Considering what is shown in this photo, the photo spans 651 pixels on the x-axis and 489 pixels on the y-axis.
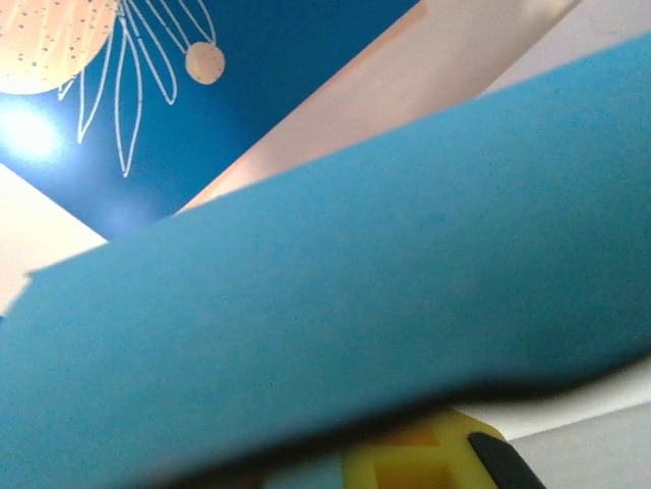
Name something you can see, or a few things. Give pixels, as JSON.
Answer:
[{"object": "paper box", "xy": [356, 285]}]

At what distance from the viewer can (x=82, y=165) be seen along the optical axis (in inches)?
14.24

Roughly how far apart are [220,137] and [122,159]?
0.093 m

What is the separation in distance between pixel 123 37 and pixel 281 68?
140 mm

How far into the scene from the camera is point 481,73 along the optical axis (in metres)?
0.486

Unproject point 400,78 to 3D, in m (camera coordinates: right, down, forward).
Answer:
(0.083, -0.185, 0.448)

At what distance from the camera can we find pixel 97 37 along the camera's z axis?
32.6cm

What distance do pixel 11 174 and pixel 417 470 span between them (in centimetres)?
41.3

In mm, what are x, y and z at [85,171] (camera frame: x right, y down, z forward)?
(-221, -66, 365)

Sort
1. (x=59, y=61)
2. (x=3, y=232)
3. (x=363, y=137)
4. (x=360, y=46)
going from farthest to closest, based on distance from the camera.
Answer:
1. (x=363, y=137)
2. (x=360, y=46)
3. (x=3, y=232)
4. (x=59, y=61)

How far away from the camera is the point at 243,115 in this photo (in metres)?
0.398

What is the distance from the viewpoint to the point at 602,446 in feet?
0.693

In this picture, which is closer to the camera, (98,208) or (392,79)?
(98,208)

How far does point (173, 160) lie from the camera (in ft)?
1.280

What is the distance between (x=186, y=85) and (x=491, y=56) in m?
0.358

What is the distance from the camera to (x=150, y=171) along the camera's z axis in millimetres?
387

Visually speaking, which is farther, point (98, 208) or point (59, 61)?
point (98, 208)

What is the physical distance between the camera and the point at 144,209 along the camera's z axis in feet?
1.313
